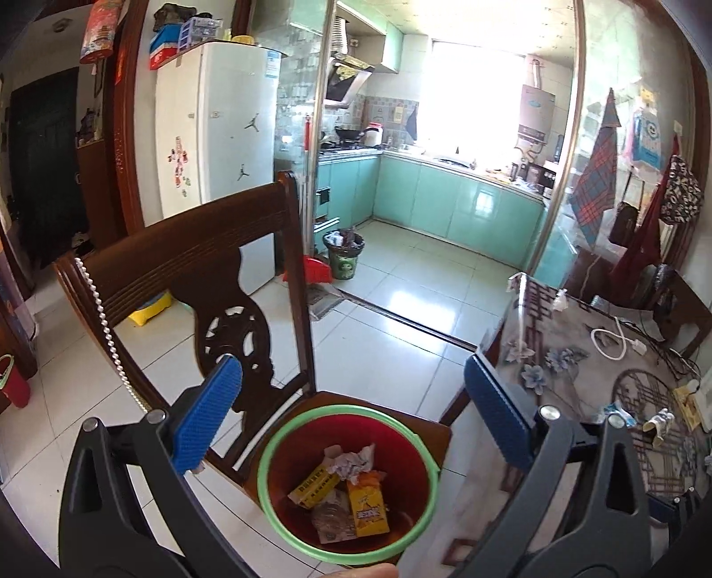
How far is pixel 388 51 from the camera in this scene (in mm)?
2131

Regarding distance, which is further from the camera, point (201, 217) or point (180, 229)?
point (201, 217)

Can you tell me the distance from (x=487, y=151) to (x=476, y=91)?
69.6 centimetres

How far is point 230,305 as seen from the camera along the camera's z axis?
40.5cm

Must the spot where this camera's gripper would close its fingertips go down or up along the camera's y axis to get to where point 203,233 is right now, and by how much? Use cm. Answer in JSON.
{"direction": "up", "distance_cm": 9.7}

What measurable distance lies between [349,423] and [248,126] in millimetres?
1334

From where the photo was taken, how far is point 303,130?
4.384 ft

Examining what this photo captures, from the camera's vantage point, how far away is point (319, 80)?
1162mm

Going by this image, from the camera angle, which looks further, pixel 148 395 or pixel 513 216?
pixel 513 216

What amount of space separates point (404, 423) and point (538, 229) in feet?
7.50

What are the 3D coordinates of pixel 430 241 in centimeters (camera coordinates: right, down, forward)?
(75.4, -37.7, 264.8)

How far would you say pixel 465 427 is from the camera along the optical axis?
1011 millimetres

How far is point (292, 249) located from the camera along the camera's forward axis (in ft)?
1.67

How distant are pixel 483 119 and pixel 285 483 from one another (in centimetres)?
318.2

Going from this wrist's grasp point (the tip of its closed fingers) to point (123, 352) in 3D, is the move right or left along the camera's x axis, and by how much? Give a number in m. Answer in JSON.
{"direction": "left", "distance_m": 0.265}

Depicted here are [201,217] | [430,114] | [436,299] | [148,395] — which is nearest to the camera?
[148,395]

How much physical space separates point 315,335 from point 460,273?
136.5cm

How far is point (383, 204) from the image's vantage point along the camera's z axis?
9.288 ft

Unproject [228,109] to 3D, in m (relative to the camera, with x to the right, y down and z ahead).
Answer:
(-0.577, -0.777, 0.979)

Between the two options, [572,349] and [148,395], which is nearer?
[148,395]

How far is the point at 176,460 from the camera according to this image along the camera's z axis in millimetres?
52

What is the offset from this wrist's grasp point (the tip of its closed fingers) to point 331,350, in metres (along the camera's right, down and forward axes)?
(-0.117, 0.327, 1.231)

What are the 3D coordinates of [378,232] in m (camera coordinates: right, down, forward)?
(0.229, -0.462, 2.679)

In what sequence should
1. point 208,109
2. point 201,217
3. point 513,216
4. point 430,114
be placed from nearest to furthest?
point 201,217 < point 208,109 < point 513,216 < point 430,114

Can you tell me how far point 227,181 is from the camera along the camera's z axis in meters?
1.17

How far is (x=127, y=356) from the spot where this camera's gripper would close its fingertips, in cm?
28.6

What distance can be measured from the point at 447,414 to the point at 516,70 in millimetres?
3201
